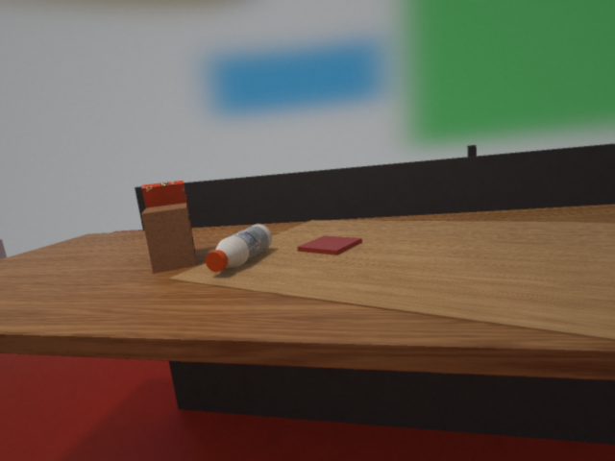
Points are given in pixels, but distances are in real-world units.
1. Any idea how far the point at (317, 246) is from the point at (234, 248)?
0.144m
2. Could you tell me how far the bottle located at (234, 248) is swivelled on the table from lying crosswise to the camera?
71°
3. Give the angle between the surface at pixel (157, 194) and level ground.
75°
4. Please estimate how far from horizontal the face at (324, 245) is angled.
2°
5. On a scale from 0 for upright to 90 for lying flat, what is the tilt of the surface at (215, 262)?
0°
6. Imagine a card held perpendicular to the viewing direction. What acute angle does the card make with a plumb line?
12°
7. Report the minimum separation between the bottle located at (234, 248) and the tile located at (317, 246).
0.051m
